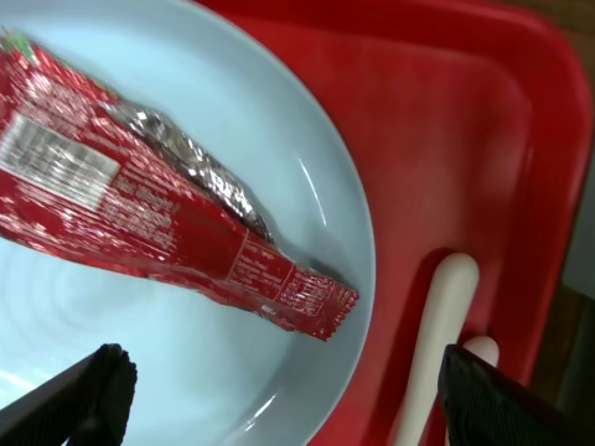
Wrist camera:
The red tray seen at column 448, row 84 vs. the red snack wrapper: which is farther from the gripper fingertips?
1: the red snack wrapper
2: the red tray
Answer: 2
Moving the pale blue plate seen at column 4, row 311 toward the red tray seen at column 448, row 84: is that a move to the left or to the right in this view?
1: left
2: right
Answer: 2
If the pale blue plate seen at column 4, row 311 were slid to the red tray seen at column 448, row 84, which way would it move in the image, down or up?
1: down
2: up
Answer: 2
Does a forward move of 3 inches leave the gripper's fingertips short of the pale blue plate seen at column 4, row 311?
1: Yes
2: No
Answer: 2
